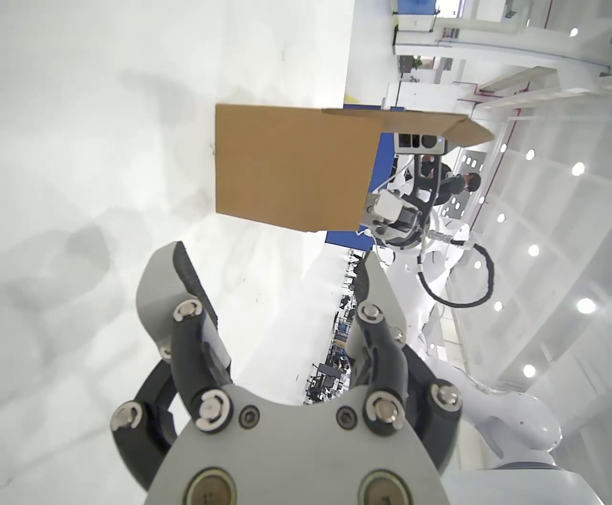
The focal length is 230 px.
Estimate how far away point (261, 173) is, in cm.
16.7
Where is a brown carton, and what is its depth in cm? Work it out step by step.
Position in the image: (291, 167)
Opposite edges: (350, 230), (355, 110)
Span in pixels = sqrt((355 - 350)^2 + (230 - 110)^2) = 120 px
Physical span ≈ 7.5 cm
Depth = focal length * physical span / span in pixels = 230 * 7.5 / 120 = 14.4 cm
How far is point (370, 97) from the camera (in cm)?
418.4
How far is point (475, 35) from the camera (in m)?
4.144
